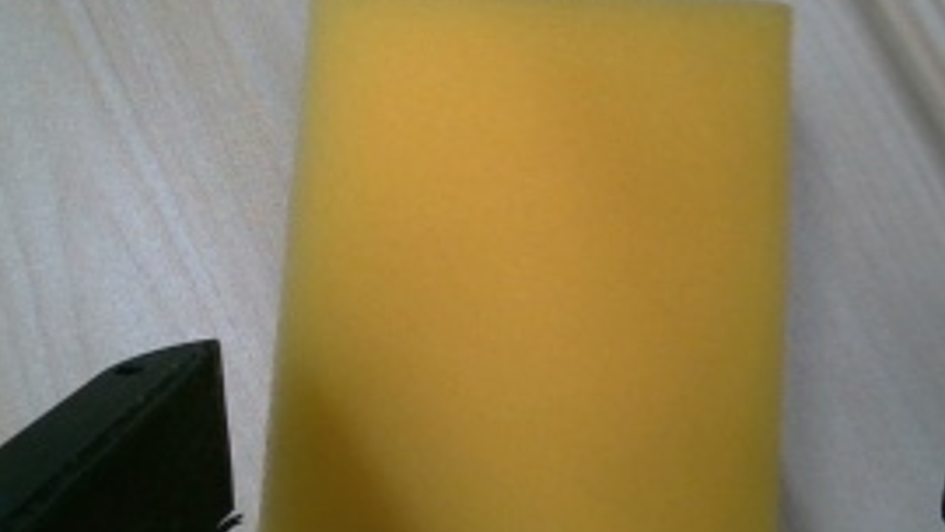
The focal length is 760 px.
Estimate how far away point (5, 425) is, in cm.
13.5
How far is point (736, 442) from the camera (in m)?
0.102
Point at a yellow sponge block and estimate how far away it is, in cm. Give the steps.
Position in the image: (530, 365)
Edges: (278, 355), (778, 371)
Apparent span = sqrt((778 - 278)^2 + (371 - 355)^2) = 500 px
True span: about 6.8 cm
Distance = focal length * true span / apparent span = 760 * 6.8 / 500 = 10.3 cm
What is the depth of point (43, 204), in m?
0.140
